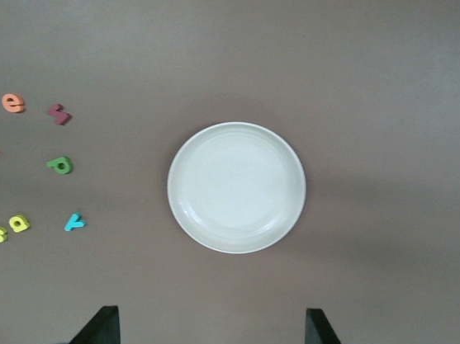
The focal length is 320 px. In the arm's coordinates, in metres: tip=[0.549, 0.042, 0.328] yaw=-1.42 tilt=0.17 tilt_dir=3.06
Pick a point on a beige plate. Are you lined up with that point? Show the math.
Beige plate: at (237, 187)
Spot straight below the gripper: (235, 177)
Error right in the picture ≈ 0.003 m
Error up in the picture ≈ -0.016 m
Picture right, in the arm's axes = (cos(yaw), sin(yaw)) = (cos(-1.42), sin(-1.42)) = (0.150, -0.989)
Picture up, in the arm's axes = (-sin(yaw), cos(yaw)) = (0.989, 0.150)
Move = error right × picture right + error up × picture up = 0.003 × (0.150, -0.989) + (-0.016) × (0.989, 0.150) = (-0.015, -0.005) m
Goal = tip + move = (0.549, 0.042) + (-0.015, -0.005) = (0.534, 0.037) m
Distance to move = √((-0.015)² + (-0.005)²) = 0.016 m
Lined up (within 0.02 m)? 0.016 < 0.02, so yes
